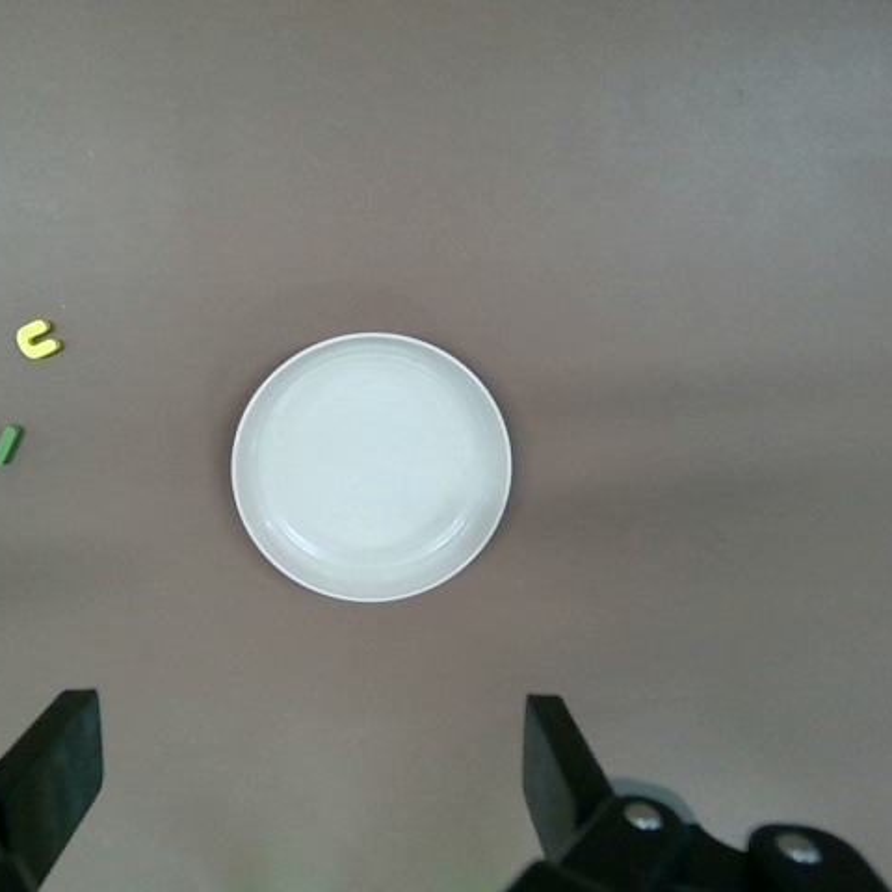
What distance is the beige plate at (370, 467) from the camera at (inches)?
20.8in, roughly.

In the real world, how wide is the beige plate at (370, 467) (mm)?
Looks like 199mm.

